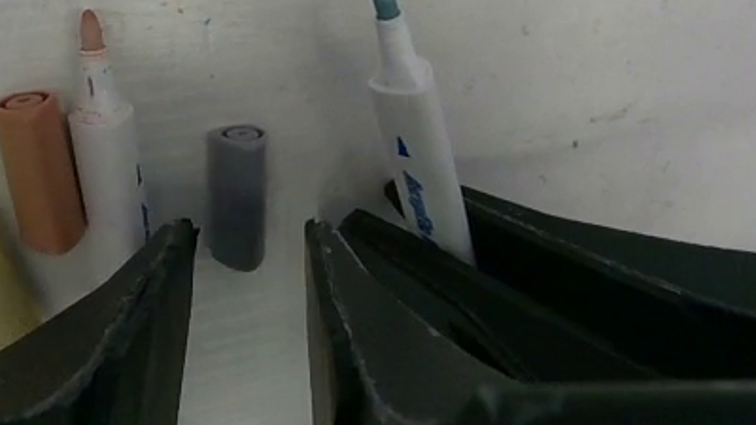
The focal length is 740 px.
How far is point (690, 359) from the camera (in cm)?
12.2
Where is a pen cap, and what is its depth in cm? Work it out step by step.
Location: (29, 119)
Edges: (24, 93), (56, 254)
Apparent span = √((56 - 24)² + (254 - 93)²) = 164 px
Physical span ≈ 3.2 cm
Distance = focal length × physical span / apparent span = 740 × 3.2 / 164 = 14.4 cm
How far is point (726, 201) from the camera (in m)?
0.247
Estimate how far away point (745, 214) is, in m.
0.255
